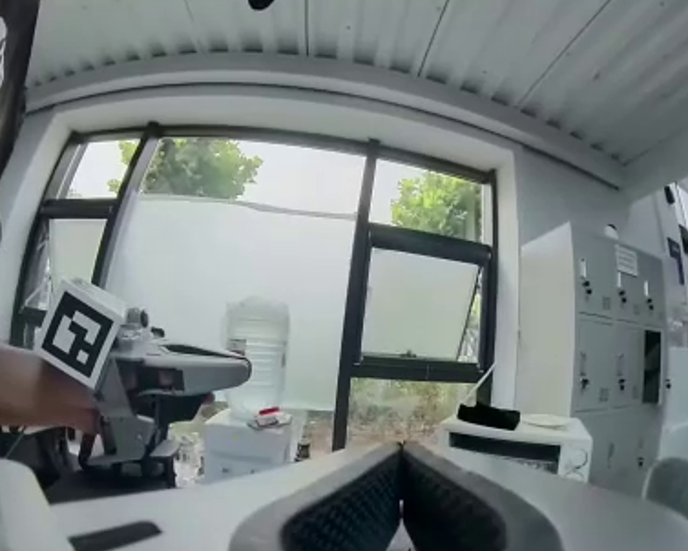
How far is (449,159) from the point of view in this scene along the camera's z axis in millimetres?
1886

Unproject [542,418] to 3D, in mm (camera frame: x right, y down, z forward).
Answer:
(580, 425, 613)

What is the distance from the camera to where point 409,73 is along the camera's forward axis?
156.1 centimetres

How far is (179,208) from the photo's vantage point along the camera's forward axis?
175.9 cm

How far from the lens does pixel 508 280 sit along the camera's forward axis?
149.9 centimetres

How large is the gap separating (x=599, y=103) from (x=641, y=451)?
7.276ft

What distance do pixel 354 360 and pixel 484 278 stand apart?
101.4 cm

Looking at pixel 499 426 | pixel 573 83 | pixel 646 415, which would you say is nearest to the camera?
pixel 499 426

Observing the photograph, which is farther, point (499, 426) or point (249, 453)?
point (249, 453)

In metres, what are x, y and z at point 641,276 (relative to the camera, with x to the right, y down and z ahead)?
(1.614, -0.047, 0.984)

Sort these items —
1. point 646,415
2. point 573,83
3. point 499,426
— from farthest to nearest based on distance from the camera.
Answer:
point 573,83, point 646,415, point 499,426

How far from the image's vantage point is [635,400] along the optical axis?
81.9 centimetres

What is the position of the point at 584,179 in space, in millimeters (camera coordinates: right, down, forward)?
(1858, -837, 1641)

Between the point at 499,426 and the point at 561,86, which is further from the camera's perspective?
the point at 561,86

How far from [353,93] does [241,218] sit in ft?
3.384

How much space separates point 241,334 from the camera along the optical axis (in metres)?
1.042

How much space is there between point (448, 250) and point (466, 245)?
14.4 centimetres

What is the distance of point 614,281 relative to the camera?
96.6 centimetres

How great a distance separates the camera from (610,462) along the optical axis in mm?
745

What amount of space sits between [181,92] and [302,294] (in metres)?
1.571

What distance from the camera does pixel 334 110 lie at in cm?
163.5

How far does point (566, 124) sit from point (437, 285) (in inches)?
62.48
